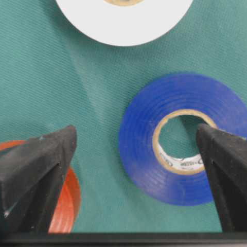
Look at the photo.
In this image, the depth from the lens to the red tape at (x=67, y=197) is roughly 190 mm.
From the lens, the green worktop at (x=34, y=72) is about 196 mm away.
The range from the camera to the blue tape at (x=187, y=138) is 195 mm.
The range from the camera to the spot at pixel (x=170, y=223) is 209 mm.
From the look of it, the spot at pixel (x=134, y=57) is 190 mm from the camera.
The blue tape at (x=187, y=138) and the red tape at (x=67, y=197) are 79 mm apart.
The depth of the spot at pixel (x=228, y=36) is 183 mm.
